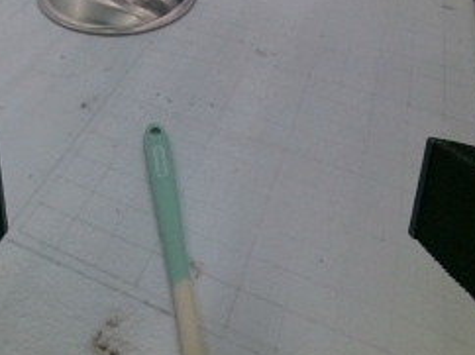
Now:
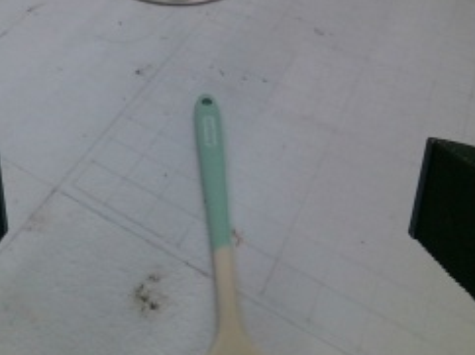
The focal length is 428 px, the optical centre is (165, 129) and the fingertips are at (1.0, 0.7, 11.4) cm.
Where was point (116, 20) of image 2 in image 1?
[58, 54]
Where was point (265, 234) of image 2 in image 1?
[225, 263]
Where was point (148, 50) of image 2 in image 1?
[93, 82]
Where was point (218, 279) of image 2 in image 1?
[179, 316]
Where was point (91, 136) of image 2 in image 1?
[37, 176]
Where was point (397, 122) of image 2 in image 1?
[343, 136]
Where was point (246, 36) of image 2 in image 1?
[190, 61]
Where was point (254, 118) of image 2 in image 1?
[204, 144]
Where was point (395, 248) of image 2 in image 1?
[354, 263]
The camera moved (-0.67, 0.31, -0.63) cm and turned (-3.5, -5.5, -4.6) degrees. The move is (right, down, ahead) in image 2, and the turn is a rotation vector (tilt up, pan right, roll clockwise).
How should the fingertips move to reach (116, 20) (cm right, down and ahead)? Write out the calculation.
Same point in image 1: (58, 54)
Lens distortion: small
Without the rotation = (58, 54) rotated by (3.5, 5.5, 4.6) degrees = (107, 22)
Disparity in x = 107 - 116 = -9 px, too small to triangulate
Depth ≈ 34.3 cm
Right of the camera = (x - centre x) × depth / focal length = (116 - 165) × 34.3 / 428 = -3.9 cm
Down from the camera = (y - centre y) × depth / focal length = (20 - 129) × 34.3 / 428 = -8.7 cm
From the fingertips = (right, down, depth) - fingertips = (-3.9, -8.7, 34.3) - (1.0, 0.7, 11.4) = (-4.9, -9.4, 22.9) cm
Would the fingertips close on that exact spot? no
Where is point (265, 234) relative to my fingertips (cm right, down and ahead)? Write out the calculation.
Same point in image 1: (225, 263)
Lens distortion: small
Without the rotation = (225, 263) rotated by (3.5, 5.5, 4.6) degrees = (256, 243)
Disparity in x = 256 - 265 = -9 px, too small to triangulate
Depth ≈ 22.8 cm
Right of the camera = (x - centre x) × depth / focal length = (265 - 165) × 22.8 / 428 = 5.3 cm
Down from the camera = (y - centre y) × depth / focal length = (234 - 129) × 22.8 / 428 = 5.6 cm
From the fingertips = (right, down, depth) - fingertips = (5.3, 5.6, 22.8) - (1.0, 0.7, 11.4) = (4.3, 4.9, 11.4) cm
Would the fingertips close on that exact spot? no
